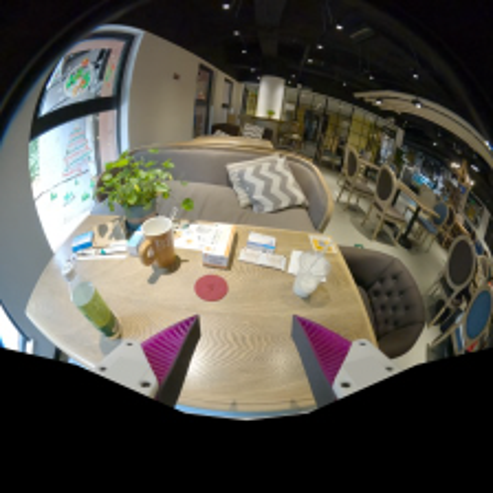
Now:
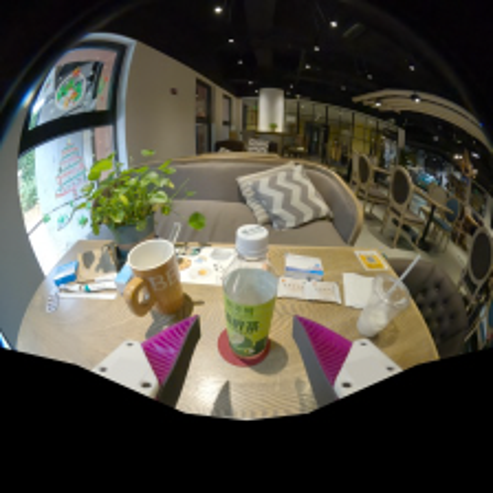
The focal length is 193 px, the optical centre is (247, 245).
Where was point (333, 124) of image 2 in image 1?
[332, 115]
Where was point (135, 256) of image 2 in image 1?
[146, 227]
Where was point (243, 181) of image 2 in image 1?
[231, 168]
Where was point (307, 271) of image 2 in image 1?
[261, 245]
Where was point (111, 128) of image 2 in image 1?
[115, 113]
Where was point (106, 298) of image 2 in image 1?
[119, 257]
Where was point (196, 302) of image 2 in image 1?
[183, 260]
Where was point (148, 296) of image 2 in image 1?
[153, 252]
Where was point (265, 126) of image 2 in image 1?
[262, 112]
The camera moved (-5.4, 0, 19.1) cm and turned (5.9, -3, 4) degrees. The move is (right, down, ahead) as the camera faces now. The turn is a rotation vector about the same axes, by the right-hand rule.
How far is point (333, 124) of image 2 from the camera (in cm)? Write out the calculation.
Match in image 1: (332, 115)
Lens distortion: too large to triangulate
Estimated depth ~ 479.3 cm
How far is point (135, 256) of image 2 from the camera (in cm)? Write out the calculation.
Match in image 1: (146, 227)
Lens distortion: too large to triangulate
Estimated depth ~ 30.3 cm
